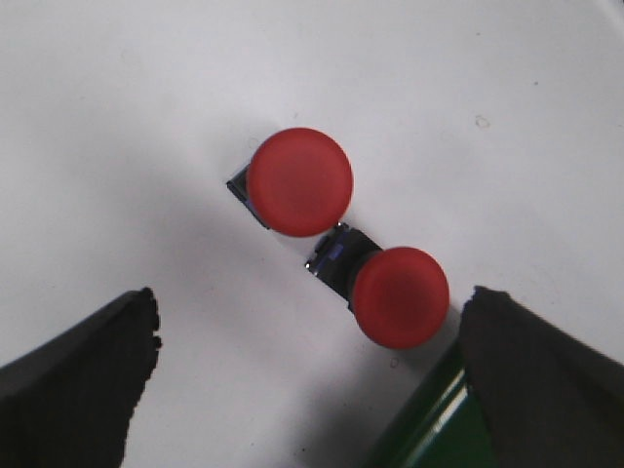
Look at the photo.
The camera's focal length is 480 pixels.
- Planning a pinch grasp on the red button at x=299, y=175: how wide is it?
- ~3.8 cm.
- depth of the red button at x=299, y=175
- ~17.0 cm.
